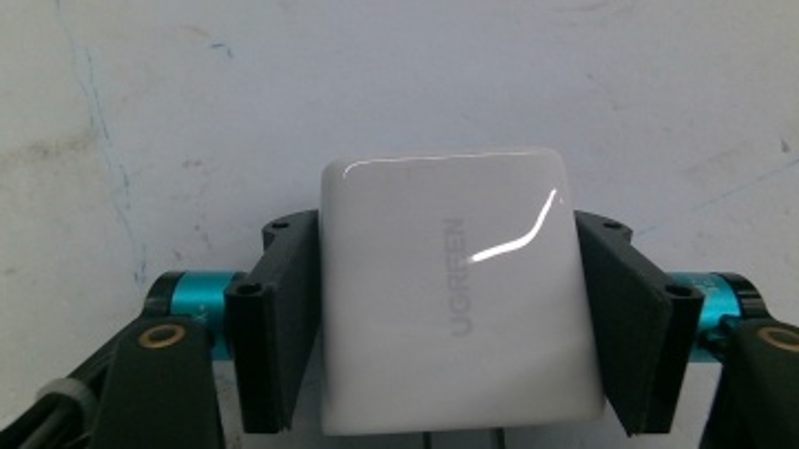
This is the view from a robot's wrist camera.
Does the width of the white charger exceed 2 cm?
yes
